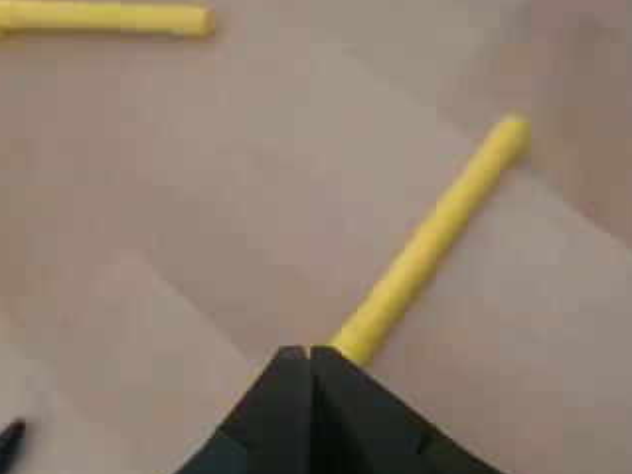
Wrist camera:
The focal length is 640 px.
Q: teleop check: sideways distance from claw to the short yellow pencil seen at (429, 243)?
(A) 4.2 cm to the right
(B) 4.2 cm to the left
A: A
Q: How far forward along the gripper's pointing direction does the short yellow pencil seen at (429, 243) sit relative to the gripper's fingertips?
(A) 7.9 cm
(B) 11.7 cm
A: A
